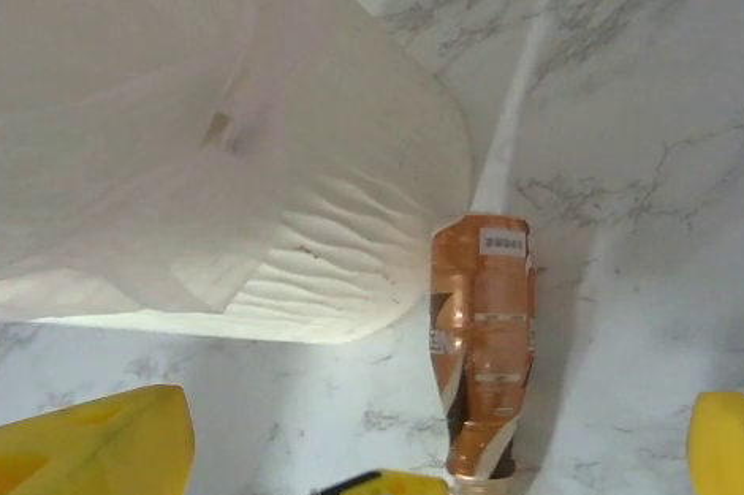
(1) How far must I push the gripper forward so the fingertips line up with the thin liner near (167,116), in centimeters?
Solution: 10.9 centimeters.
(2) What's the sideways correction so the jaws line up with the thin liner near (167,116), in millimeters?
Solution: 84 millimeters left.
